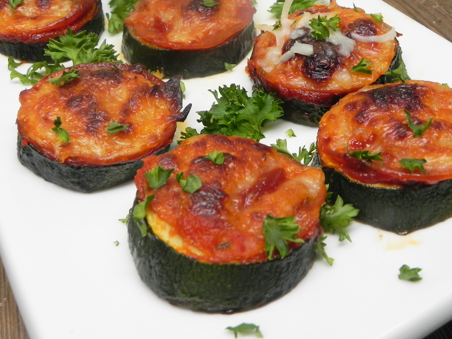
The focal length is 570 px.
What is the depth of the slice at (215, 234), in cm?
16.7
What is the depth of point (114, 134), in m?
0.198
